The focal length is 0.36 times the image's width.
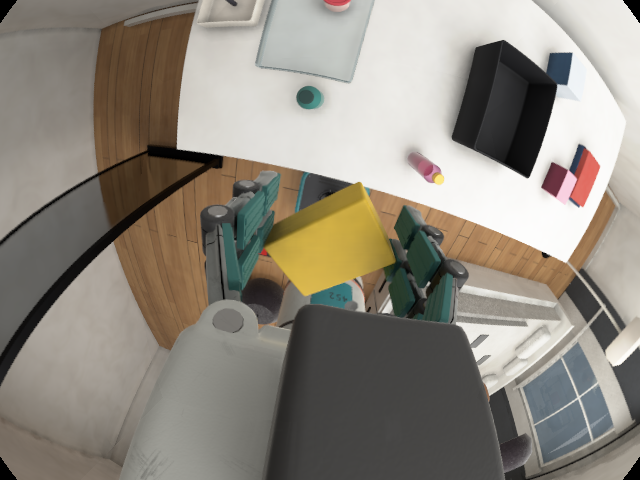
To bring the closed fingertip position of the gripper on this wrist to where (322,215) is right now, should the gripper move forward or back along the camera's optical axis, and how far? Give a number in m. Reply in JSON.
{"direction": "back", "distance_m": 0.019}

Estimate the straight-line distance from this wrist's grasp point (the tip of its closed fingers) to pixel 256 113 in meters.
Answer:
0.54

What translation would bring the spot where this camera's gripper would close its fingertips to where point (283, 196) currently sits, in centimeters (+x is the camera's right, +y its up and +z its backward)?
(-29.2, 32.9, -161.6)

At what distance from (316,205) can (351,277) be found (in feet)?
0.17

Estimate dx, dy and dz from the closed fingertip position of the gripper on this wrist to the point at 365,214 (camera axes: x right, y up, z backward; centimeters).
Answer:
(1.5, 0.7, 2.4)

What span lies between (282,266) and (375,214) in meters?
0.07

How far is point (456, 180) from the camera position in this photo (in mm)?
592

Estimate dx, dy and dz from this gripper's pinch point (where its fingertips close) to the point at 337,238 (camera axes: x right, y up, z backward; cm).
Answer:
(0.1, -0.6, 1.4)

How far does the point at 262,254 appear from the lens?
1913 millimetres

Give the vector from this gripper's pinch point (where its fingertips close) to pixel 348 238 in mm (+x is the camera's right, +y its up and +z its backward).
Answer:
(7, -6, 15)

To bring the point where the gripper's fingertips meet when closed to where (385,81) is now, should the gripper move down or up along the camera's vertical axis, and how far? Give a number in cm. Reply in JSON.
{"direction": "up", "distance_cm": 38.7}

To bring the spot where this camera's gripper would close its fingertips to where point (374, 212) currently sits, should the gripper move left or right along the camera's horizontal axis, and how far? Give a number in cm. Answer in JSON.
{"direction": "right", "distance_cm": 2.3}

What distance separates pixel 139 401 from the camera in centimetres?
257.1

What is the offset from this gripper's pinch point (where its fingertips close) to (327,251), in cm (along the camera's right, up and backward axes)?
(-0.5, -1.4, 0.8)

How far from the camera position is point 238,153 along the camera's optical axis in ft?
1.97

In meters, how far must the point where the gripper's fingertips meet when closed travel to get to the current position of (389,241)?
0.04

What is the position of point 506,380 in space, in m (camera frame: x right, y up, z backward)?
(2.693, -2.029, -2.152)

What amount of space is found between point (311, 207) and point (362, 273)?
0.178ft

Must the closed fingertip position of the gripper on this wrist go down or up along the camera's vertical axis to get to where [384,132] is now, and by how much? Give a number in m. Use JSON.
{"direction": "up", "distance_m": 0.272}

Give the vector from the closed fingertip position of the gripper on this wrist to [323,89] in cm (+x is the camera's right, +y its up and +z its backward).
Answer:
(-0.1, 36.8, -34.7)
